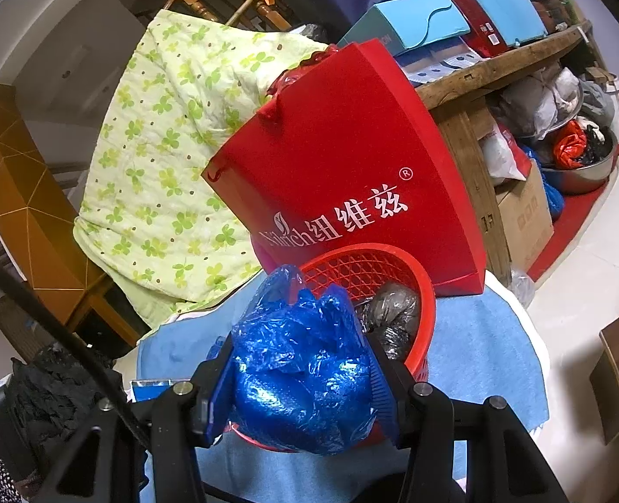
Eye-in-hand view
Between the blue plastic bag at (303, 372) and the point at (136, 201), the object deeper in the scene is the point at (136, 201).
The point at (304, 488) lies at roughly 22 cm from the camera.
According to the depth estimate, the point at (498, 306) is 27 cm from the camera.
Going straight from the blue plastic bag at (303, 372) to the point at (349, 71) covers 22 cm.
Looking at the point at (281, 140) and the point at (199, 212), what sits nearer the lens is the point at (281, 140).
